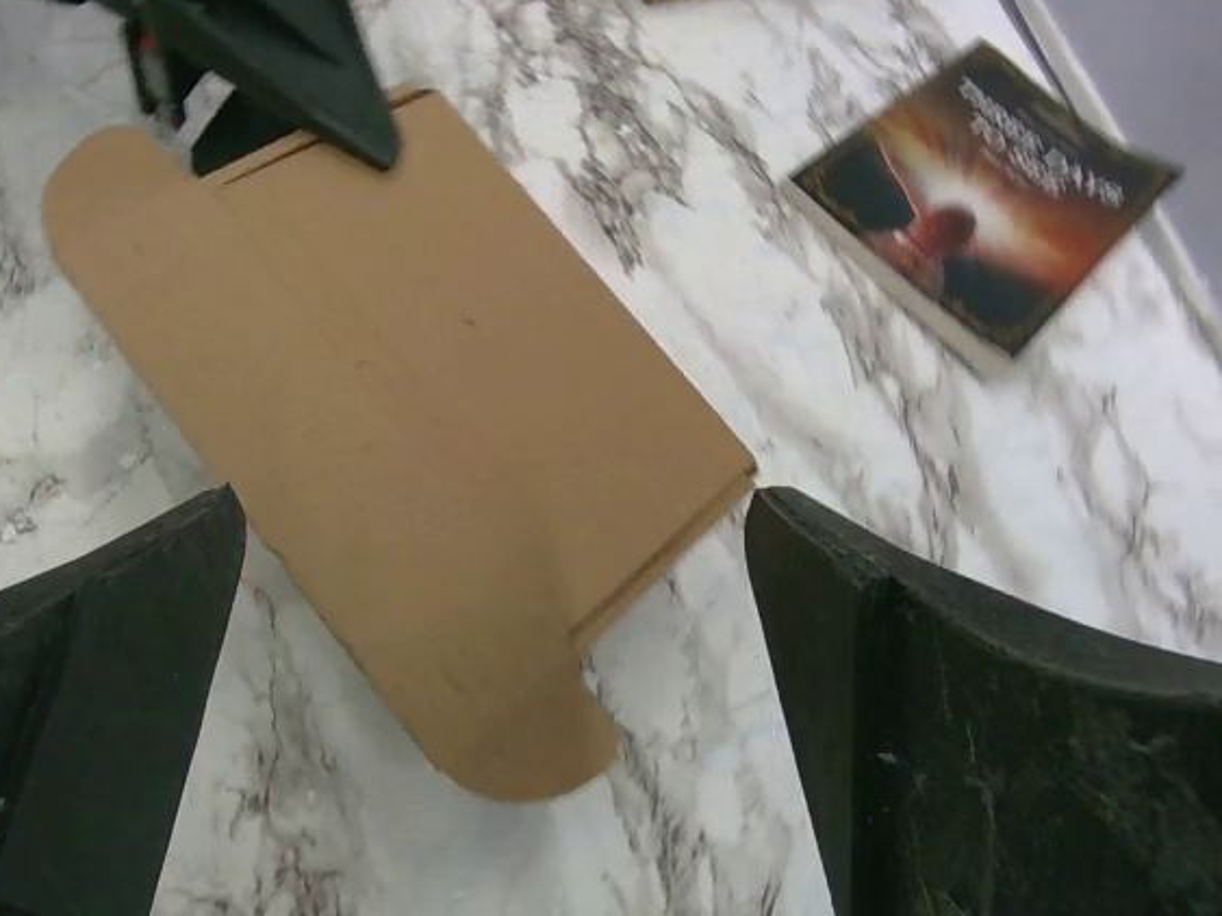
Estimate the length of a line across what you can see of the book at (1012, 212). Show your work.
Actual size ≈ 14.0 cm
Endpoints: (893, 105), (1083, 276)
Size in the image = √((1083 - 893)² + (276 - 105)²) = 256 px
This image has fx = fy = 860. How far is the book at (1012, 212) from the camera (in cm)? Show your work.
Depth = focal length × actual size / size in the image = 860 × 14.0 / 256 = 47.0 cm
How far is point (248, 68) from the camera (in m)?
0.264
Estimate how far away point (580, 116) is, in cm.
44.9
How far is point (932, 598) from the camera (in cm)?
9.3
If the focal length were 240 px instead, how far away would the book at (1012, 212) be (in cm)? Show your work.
Depth = focal length × actual size / size in the image = 240 × 14.0 / 256 = 13.1 cm
